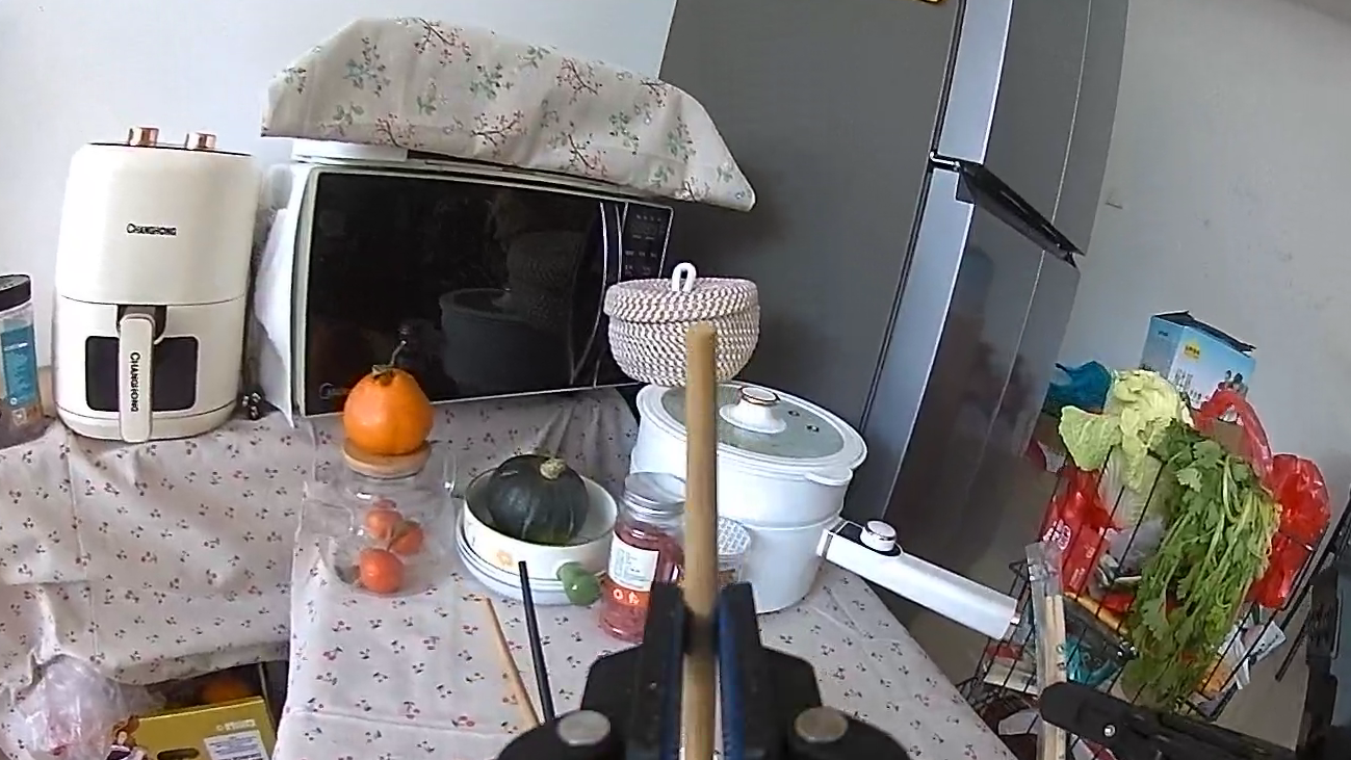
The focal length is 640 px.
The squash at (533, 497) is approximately 10.1 cm in width.
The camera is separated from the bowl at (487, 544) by 54.2 cm.
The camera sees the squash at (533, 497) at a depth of 56.7 cm.
